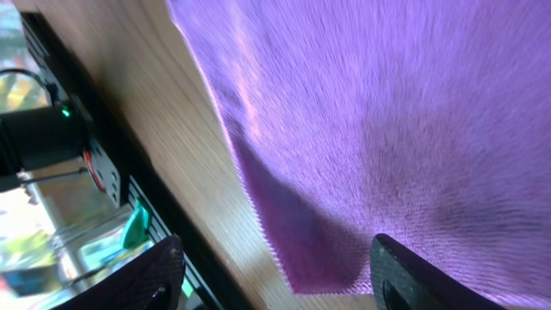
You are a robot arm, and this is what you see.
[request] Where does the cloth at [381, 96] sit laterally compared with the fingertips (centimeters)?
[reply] 4.2 centimeters to the right
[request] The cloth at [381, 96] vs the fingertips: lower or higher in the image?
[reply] Higher
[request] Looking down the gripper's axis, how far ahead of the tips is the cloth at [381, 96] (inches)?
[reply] About 1.5 inches
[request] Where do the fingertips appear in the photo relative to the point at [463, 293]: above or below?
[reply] Above
